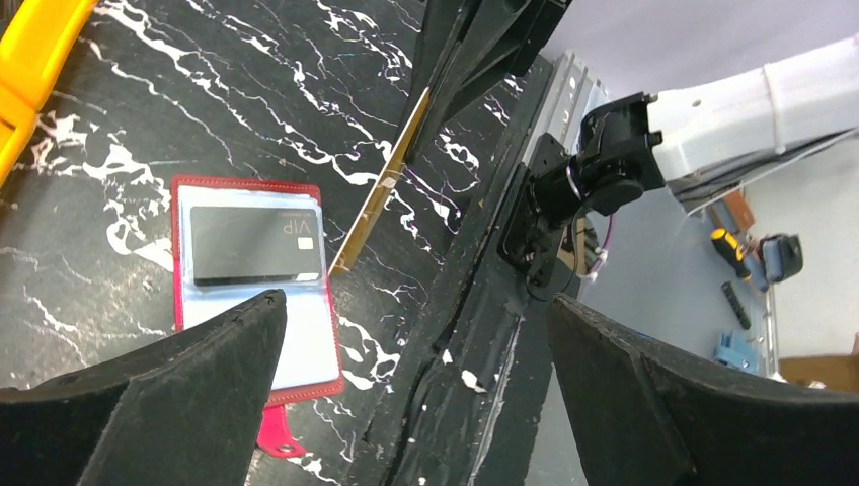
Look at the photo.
to get centred horizontally in the frame, the dark card needs to go right.
The translation of the dark card at <254, 243> that puts it where the red card holder at <276, 440> is, in camera coordinates, is 2 centimetres to the right, 13 centimetres down and 2 centimetres back.
